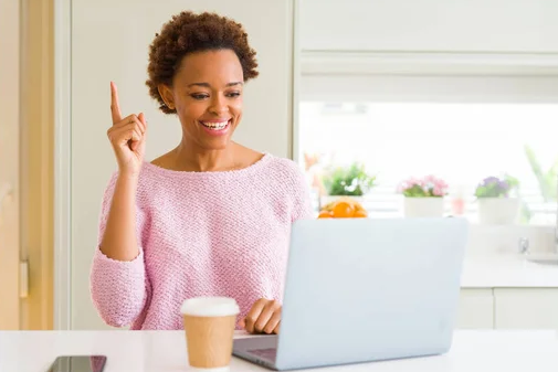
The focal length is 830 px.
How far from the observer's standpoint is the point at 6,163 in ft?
9.90

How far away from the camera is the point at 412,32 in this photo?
3.12m

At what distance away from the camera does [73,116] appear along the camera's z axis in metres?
2.82

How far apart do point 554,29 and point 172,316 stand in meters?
2.06

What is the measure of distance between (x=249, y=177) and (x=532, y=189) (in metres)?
2.07

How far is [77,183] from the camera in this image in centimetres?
282

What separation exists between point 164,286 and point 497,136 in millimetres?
2292

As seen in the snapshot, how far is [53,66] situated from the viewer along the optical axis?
2950mm

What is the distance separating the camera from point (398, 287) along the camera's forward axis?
4.25ft

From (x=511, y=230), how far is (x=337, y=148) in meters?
0.82

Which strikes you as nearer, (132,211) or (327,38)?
(132,211)

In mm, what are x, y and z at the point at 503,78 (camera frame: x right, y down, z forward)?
(983, -469, 3657)

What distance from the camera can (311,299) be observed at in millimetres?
1224

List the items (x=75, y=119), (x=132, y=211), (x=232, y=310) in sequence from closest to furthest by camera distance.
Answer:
(x=232, y=310)
(x=132, y=211)
(x=75, y=119)

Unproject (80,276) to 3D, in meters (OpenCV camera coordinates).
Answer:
(-0.68, 0.31, 2.84)

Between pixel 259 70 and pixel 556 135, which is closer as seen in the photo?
pixel 259 70

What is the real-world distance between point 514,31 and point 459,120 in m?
0.62

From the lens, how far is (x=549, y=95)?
12.0ft

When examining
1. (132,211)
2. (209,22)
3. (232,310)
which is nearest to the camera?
(232,310)

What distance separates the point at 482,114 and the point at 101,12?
1755mm

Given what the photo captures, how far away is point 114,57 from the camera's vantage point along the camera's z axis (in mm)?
2835

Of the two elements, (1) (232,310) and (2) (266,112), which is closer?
(1) (232,310)

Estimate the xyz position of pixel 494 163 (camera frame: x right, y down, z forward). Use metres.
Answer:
(0.96, -0.10, 3.72)
